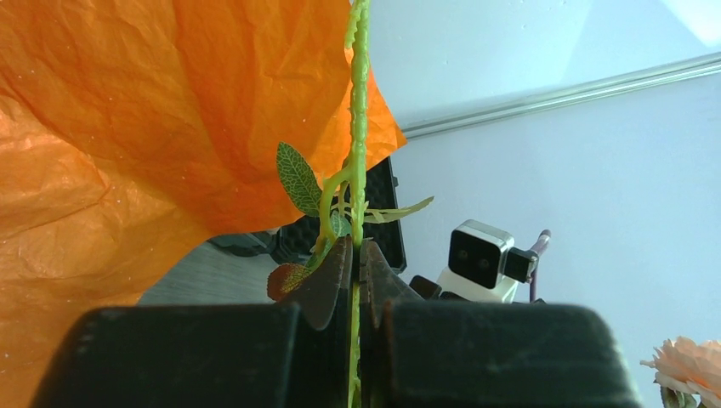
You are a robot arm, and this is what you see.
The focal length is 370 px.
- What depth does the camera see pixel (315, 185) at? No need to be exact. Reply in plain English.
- Looking through the camera, pixel (315, 185) is about 0.17 meters away.
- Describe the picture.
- A black gripper is at a green artificial stem with leaves, with a large sheet of orange paper on the left, a pale wall behind, and a peach flower at the lower right.
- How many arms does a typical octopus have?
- Eight arms
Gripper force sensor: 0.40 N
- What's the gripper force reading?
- The gripper force reading is 0.40 N.
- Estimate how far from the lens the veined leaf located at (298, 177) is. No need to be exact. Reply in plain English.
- In camera coordinates, the veined leaf located at (298, 177) has a depth of 0.17 meters.
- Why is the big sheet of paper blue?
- The big sheet of paper is orange, not blue.
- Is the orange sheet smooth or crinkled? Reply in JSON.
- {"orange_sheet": "crinkled"}
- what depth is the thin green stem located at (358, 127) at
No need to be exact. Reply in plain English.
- In this image, the depth of the thin green stem located at (358, 127) is roughly 0.14 meters.
